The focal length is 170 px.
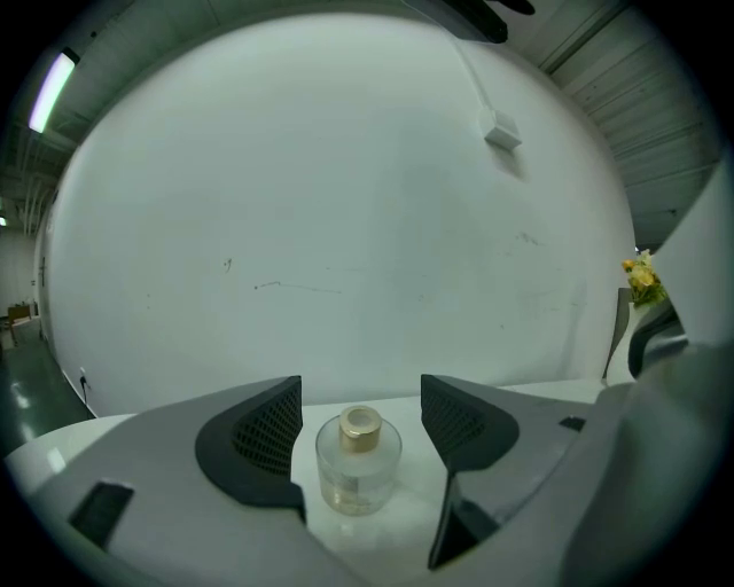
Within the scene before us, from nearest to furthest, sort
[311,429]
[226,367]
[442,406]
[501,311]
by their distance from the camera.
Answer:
[442,406] → [311,429] → [226,367] → [501,311]

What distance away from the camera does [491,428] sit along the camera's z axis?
0.04 m

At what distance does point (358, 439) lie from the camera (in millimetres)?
99

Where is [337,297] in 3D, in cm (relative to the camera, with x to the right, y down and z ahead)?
(-4.3, 0.7, 25.2)

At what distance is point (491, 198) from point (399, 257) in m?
0.23

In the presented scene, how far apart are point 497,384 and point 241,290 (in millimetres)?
520

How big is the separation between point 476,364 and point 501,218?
0.29 metres

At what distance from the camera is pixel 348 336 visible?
0.26 m

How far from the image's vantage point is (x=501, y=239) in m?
0.28

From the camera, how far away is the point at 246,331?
0.24 m

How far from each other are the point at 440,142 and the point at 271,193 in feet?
1.05

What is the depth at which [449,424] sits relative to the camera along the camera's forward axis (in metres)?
0.06

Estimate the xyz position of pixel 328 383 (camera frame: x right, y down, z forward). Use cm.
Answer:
(-6.2, 14.7, 25.7)

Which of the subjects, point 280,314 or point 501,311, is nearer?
point 280,314

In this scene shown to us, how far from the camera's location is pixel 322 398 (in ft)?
0.84

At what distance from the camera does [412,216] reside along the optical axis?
25.6 centimetres

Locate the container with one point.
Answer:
[358, 470]

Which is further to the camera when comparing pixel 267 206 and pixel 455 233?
pixel 455 233
